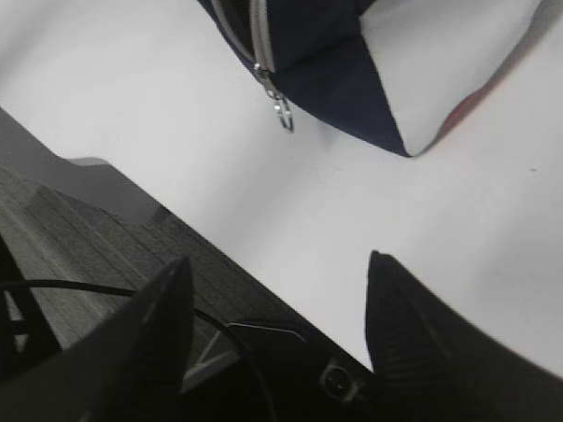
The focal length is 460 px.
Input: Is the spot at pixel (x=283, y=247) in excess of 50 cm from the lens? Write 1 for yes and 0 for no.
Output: 0
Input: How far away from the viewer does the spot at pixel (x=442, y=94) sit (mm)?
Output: 266
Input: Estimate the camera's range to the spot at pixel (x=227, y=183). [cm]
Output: 35.5
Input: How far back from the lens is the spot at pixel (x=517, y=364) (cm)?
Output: 7.3
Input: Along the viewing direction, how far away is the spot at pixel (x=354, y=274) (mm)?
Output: 297
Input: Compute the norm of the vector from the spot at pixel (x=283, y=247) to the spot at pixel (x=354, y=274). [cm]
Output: 5.4
